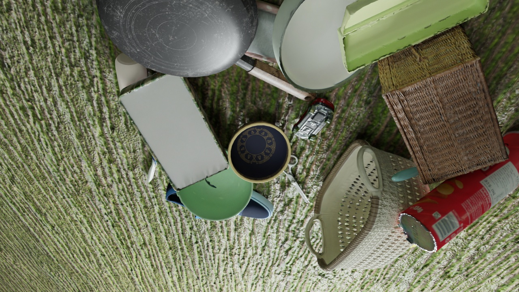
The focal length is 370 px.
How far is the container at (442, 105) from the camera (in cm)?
51.6
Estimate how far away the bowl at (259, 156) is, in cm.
68.3
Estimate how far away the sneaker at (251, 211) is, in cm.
82.3
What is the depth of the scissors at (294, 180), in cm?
76.9
